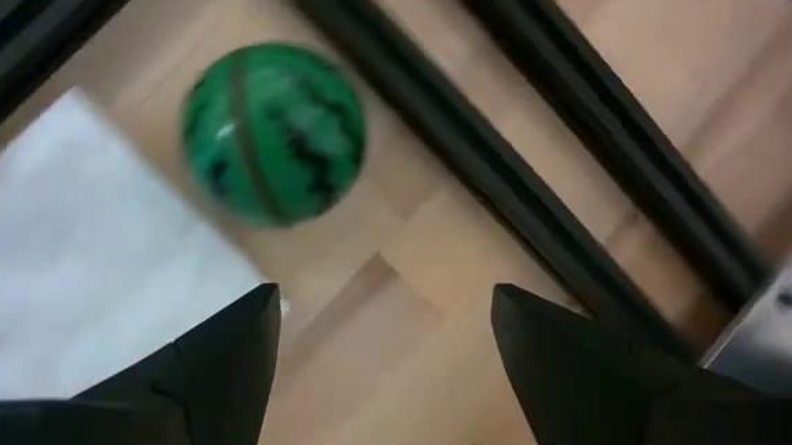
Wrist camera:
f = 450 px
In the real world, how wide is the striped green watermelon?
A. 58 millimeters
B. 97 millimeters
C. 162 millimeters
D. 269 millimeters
A
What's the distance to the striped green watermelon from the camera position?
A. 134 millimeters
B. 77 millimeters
A
